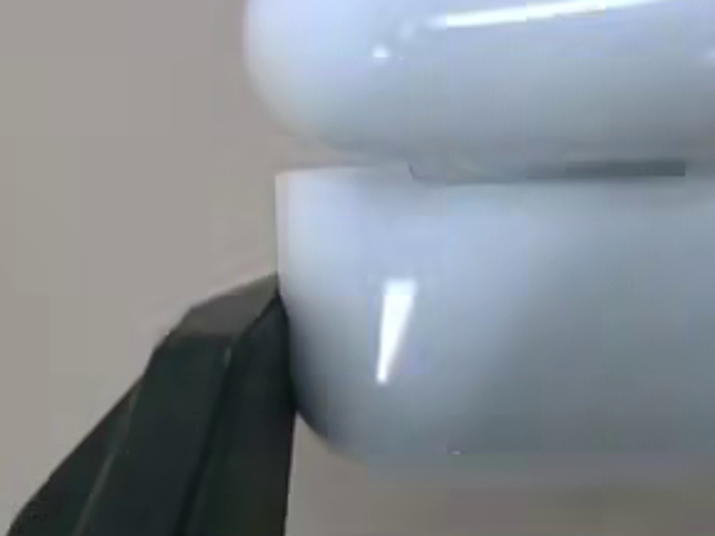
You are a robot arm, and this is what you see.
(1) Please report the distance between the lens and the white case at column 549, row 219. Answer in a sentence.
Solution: Judging by eye, the white case at column 549, row 219 is 8.1 cm from the camera.
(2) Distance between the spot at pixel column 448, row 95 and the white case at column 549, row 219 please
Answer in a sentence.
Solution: As the crow flies, the spot at pixel column 448, row 95 to the white case at column 549, row 219 is 1.4 cm.
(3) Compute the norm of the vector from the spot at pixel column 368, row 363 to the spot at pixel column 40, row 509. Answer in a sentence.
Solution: The spot at pixel column 368, row 363 and the spot at pixel column 40, row 509 sit about 2.9 cm from each other.
